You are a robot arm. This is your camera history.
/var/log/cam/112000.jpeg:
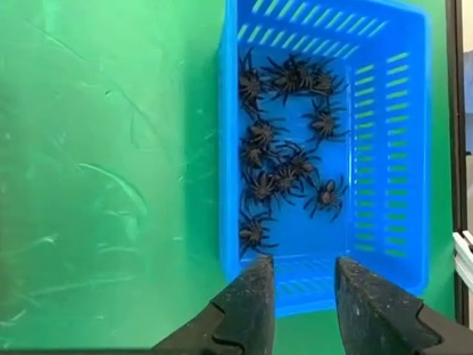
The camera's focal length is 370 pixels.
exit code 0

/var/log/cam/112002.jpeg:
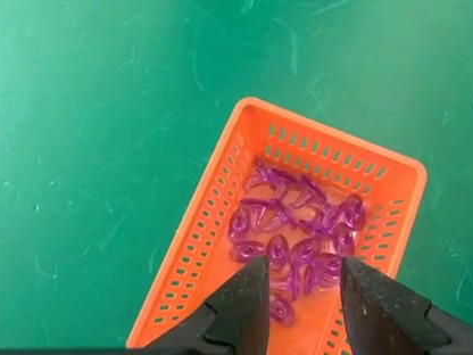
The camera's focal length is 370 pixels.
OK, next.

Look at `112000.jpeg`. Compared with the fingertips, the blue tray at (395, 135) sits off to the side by 6.0 cm right.
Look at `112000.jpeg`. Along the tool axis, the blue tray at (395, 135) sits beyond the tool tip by 11.6 cm.
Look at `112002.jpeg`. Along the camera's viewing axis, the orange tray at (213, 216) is 22.3 cm out.
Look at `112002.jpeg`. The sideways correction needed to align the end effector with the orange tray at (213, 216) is 4.6 cm left.
